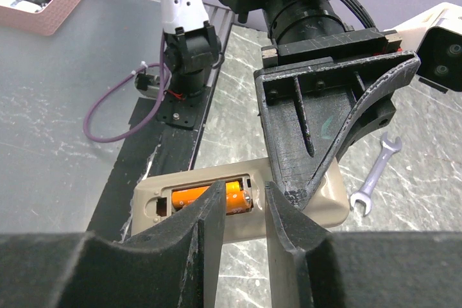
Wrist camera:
To center on the seated battery at (184, 197), the arm must translate left.
Along the camera's viewing axis, the seated battery at (184, 197) is 17 cm out.
